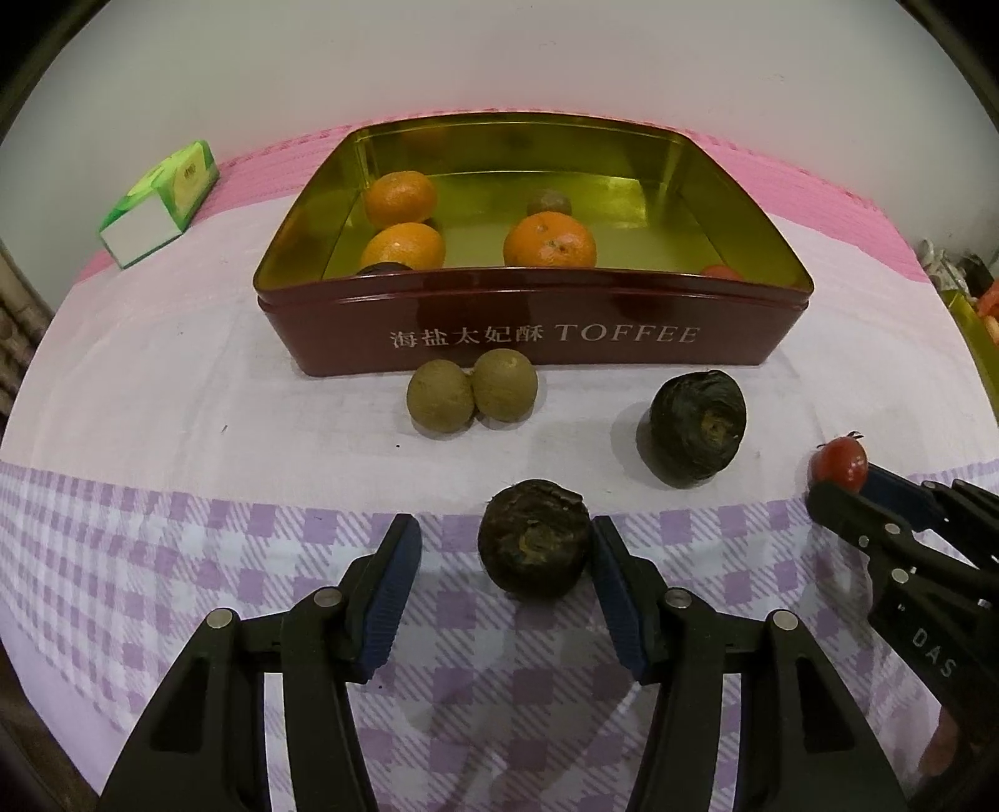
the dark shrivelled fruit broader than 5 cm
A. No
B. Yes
A
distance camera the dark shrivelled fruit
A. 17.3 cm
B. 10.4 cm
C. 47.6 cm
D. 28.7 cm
B
